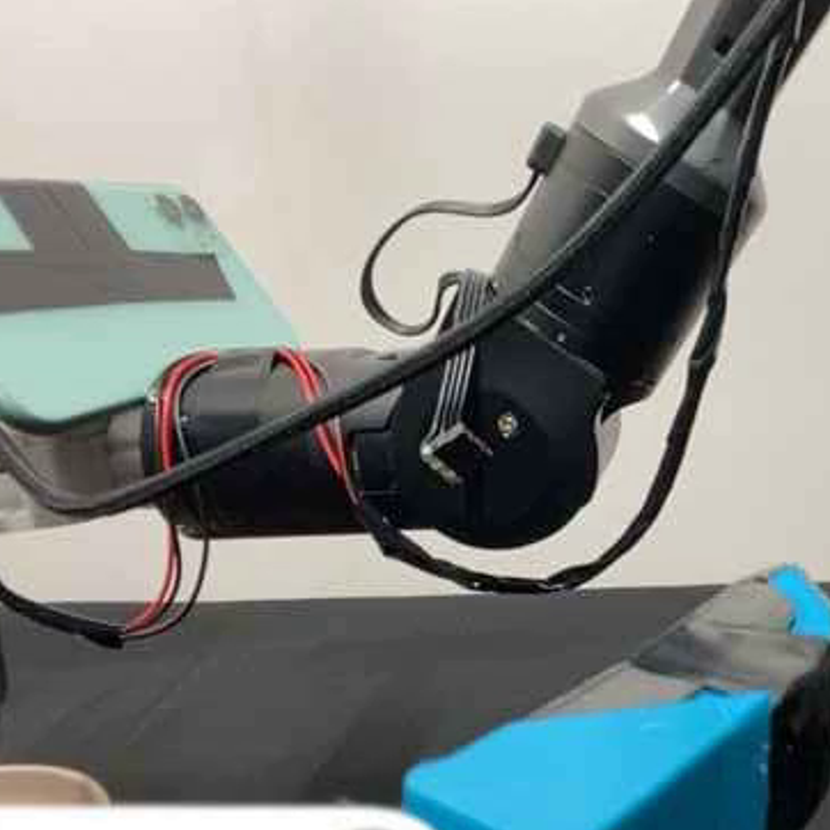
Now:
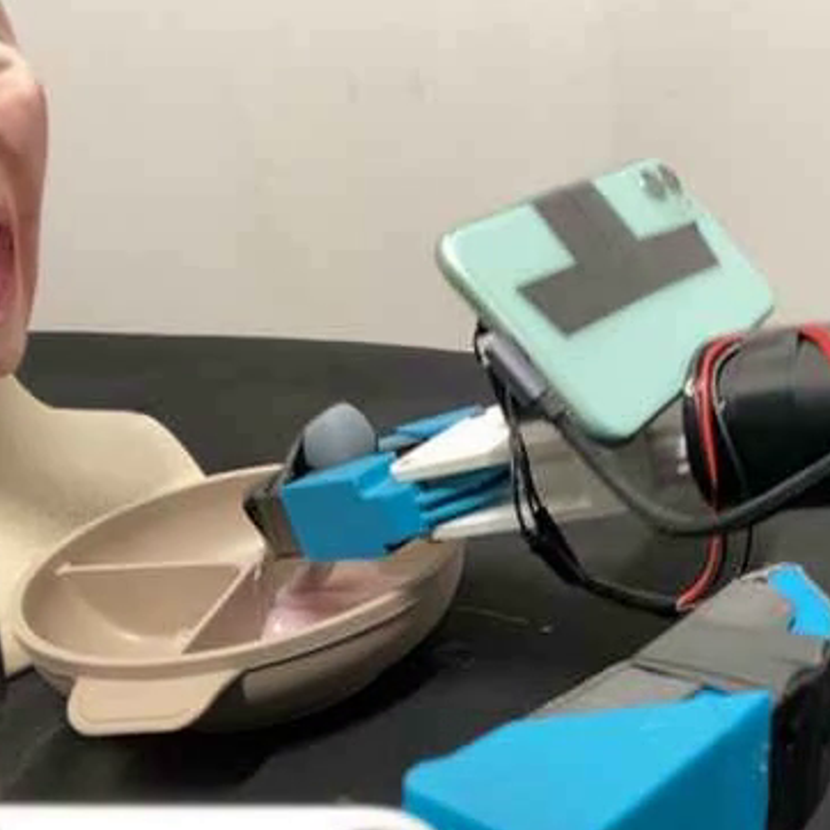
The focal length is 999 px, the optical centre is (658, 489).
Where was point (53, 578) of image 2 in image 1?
out of view
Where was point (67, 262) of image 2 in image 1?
out of view
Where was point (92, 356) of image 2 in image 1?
out of view
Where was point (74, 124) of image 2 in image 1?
out of view
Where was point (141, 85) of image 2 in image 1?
out of view
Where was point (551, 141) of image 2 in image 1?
hidden
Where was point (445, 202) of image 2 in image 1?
hidden
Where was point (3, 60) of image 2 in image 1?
out of view
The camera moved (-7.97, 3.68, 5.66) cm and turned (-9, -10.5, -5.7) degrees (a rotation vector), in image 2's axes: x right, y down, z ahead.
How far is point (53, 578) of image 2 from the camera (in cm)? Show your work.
Same point in image 1: out of view, so can't triangulate
Depth by eye ≈ 42.4 cm
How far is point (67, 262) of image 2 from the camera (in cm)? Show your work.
Same point in image 1: out of view, so can't triangulate
Depth by eye ≈ 88.6 cm
